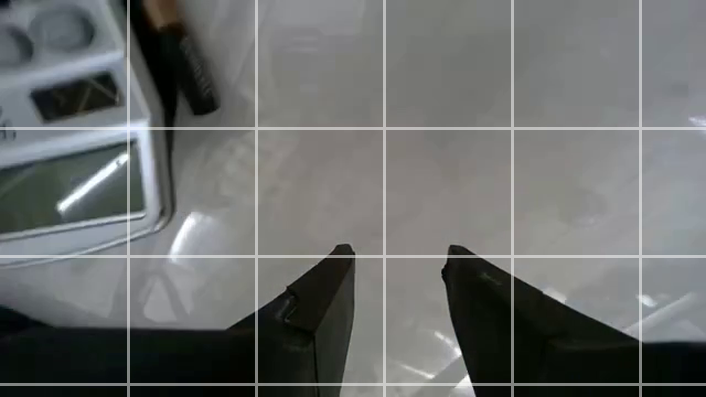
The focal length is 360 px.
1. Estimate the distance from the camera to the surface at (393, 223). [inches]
6.1
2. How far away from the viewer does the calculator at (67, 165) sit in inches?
4.5
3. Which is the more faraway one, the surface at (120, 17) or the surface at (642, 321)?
surface at (642, 321)
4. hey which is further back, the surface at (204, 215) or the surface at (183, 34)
surface at (204, 215)
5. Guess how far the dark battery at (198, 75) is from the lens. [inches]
4.9
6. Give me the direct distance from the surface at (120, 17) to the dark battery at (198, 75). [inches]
1.1
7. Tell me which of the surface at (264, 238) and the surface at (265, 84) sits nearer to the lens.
surface at (265, 84)
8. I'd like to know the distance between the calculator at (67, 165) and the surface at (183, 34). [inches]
2.2
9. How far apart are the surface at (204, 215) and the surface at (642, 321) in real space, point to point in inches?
8.5
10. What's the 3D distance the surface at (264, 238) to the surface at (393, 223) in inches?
2.4
